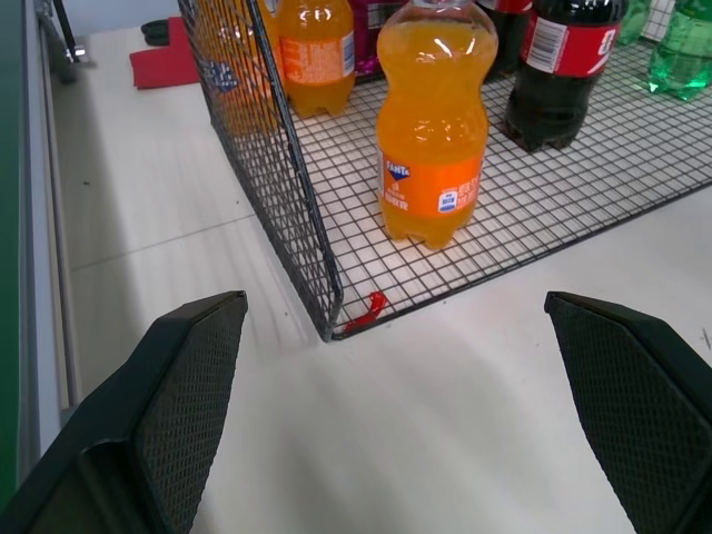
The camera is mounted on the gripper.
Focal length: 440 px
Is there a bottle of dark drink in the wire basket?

Yes, there is.

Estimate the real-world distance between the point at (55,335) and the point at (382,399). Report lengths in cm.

14.2 cm

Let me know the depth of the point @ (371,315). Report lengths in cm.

25.0 cm

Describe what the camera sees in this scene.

A black wire mesh rack stands on a pale surface and holds several plastic bottles of orange, dark and green colours. Two dark gripper fingers reach in from the lower left and lower right, and a red item lies on the surface towards the upper left.

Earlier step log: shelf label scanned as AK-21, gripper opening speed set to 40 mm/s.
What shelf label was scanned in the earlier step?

The shelf label was scanned as AK-21.

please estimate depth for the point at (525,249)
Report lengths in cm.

28.5 cm

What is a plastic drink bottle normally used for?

It is used to store and carry a drink.

